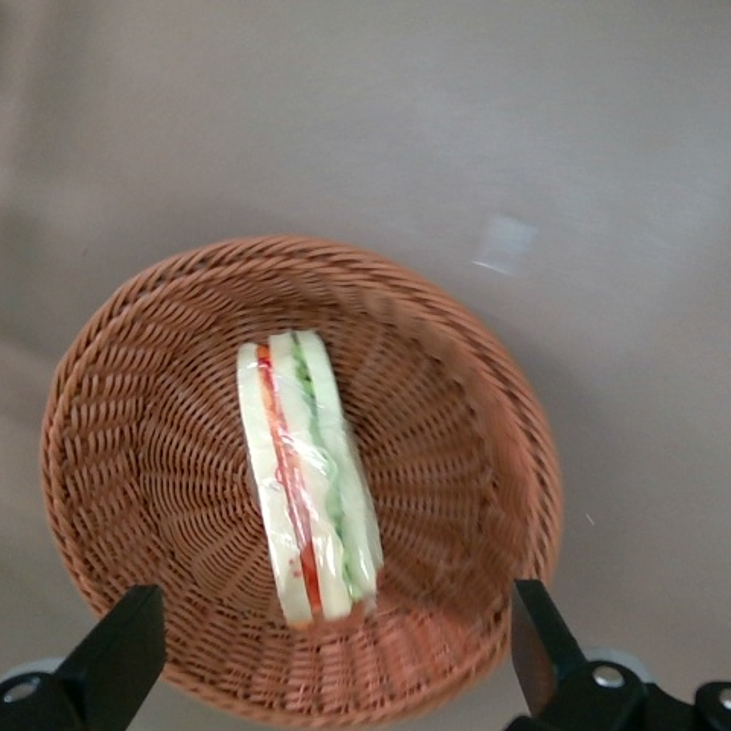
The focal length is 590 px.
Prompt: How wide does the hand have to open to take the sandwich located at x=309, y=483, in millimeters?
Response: About 51 mm

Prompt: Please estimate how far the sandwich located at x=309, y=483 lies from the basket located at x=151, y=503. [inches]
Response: About 6.5 in

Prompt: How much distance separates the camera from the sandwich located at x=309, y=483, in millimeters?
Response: About 280 mm

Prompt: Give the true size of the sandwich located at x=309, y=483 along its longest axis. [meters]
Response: About 0.148 m

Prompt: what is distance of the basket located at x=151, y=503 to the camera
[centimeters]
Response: About 39.0 cm

